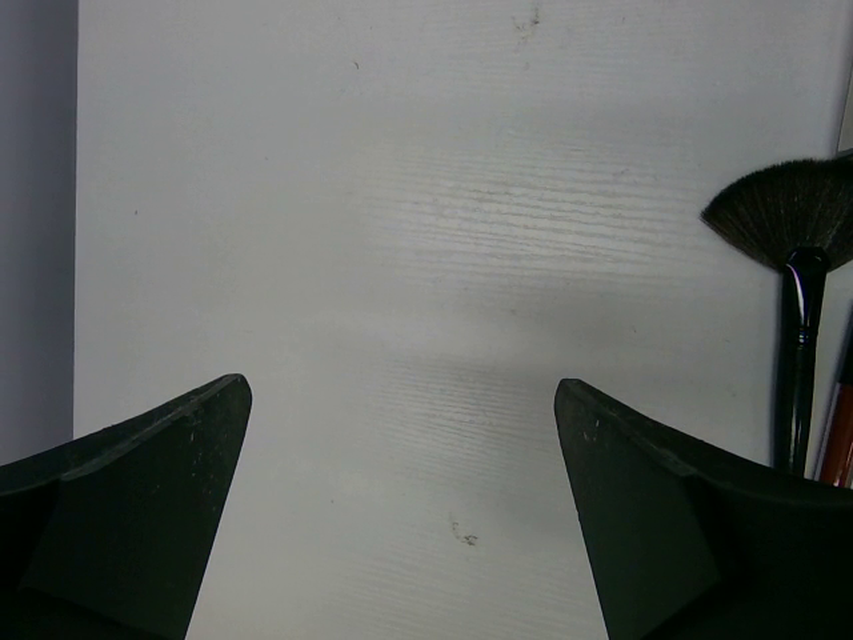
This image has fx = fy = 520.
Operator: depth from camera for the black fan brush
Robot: 23 cm.
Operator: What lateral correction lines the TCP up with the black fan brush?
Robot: Right: 17 cm.
